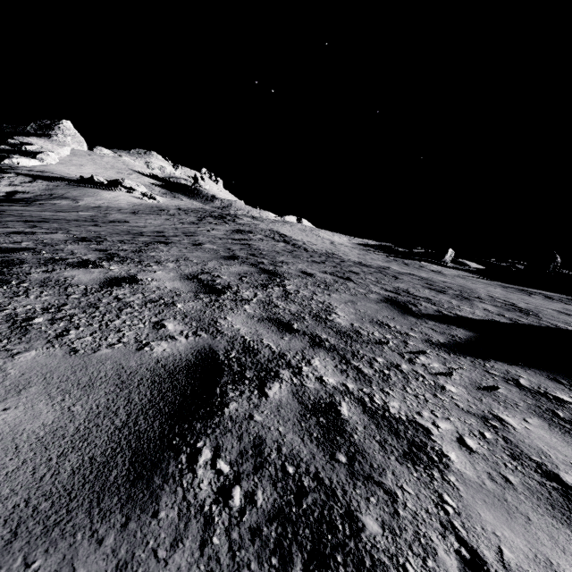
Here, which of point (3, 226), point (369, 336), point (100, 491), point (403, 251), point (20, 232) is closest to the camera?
point (100, 491)

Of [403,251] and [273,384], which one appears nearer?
[273,384]

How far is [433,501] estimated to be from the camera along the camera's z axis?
44.2 inches

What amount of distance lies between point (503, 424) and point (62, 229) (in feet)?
31.3

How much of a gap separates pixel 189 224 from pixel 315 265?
13.1 metres

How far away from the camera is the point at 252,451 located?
1203mm

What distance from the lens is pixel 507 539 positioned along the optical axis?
1024 mm

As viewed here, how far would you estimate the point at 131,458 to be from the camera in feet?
3.49

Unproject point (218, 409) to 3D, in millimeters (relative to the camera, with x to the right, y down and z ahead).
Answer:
(-336, 617, 1426)

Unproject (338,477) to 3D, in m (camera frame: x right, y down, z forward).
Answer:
(0.21, 0.77, 1.15)

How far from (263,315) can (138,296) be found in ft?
4.24

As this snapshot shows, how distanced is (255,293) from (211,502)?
119 inches

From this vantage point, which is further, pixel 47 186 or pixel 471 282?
pixel 47 186

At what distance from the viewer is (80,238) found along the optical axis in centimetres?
631

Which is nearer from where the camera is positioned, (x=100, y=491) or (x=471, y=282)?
(x=100, y=491)

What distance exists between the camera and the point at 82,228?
341 inches

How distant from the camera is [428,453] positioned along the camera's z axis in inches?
54.9

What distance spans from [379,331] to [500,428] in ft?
5.15

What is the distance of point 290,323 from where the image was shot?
296 centimetres

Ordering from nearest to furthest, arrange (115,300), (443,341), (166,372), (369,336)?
(166,372)
(115,300)
(369,336)
(443,341)

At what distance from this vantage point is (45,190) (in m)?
23.4

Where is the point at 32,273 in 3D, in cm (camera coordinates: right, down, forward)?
(-269, -14, 303)

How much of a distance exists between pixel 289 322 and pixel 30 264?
3.12m
